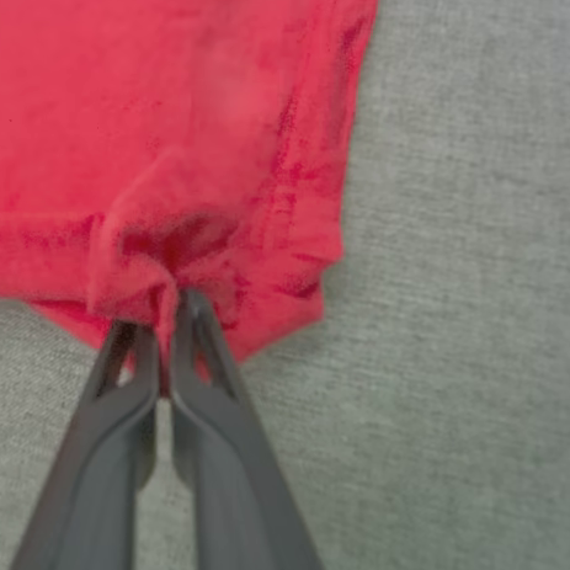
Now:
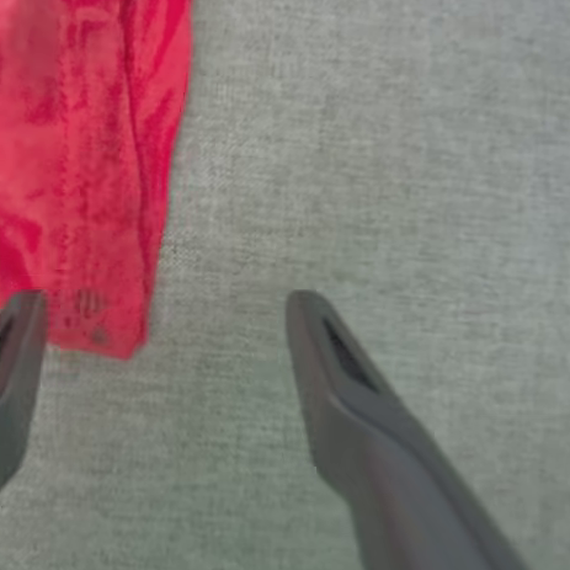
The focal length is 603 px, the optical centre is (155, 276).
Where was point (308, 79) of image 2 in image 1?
[469, 29]
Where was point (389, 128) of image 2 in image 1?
[543, 68]
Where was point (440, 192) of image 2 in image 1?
out of view
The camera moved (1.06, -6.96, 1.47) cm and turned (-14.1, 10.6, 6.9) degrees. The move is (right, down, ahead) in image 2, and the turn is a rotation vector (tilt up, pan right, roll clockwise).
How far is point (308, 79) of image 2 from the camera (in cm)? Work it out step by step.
Same point in image 1: (469, 29)
Lens distortion: small
With the camera's turn undone = (469, 29) rotated by (14.1, -10.6, -6.9) degrees = (331, -174)
Parallax in y = -174 − 79 = -253 px
Pixels from centre = -174 − 276 = -450 px
Depth = (focal length × move down − pixels from centre × move ahead) ÷ parallax = (603 × (-6.96) − (-450) × 1.47) ÷ (-253) = (-4196.88 − (-661.5)) ÷ (-253) = -3535.38 ÷ (-253) = 14.0 cm
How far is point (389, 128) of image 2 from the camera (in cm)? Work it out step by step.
Same point in image 1: (543, 68)
Lens distortion: too large to triangulate
Estimated depth ≈ 13.8 cm
